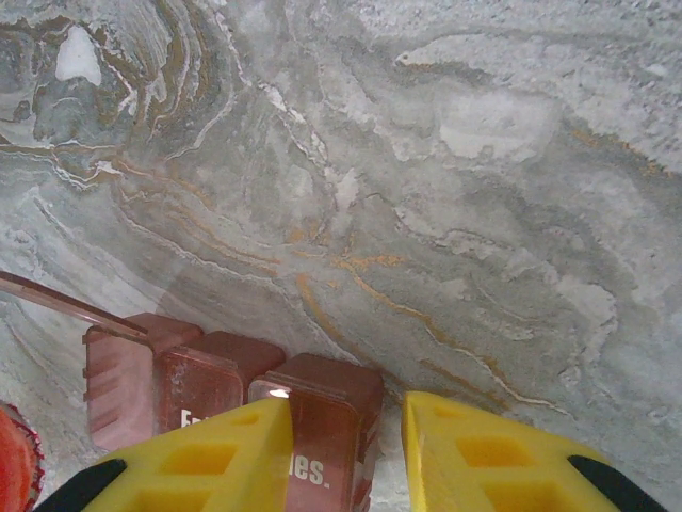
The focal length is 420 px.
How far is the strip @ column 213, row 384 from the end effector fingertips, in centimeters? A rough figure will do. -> 3
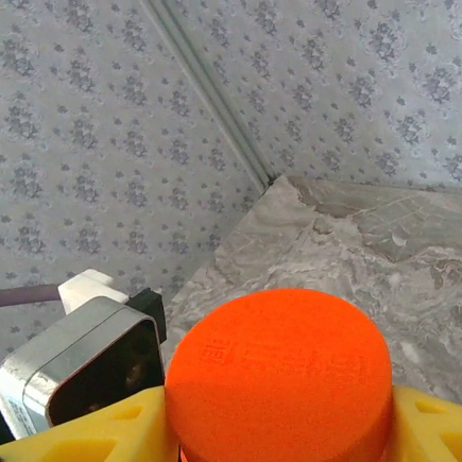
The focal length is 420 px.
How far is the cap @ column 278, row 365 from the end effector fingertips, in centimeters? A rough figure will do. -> 1
